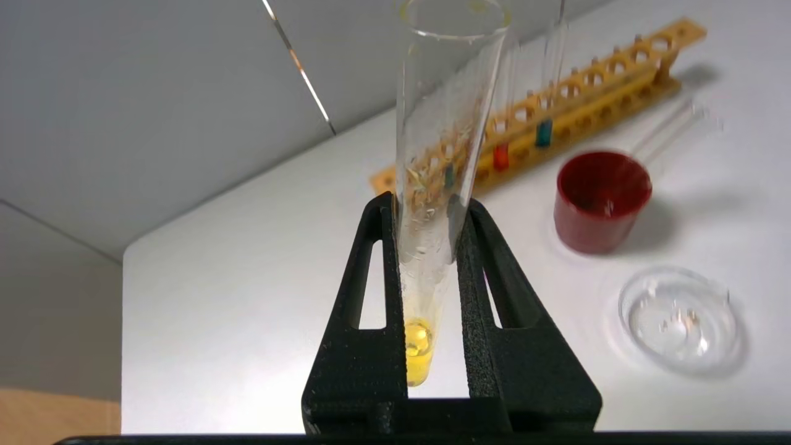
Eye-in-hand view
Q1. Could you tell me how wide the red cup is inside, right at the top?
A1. approximately 7.4 centimeters

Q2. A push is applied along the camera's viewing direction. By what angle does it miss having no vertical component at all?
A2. approximately 56°

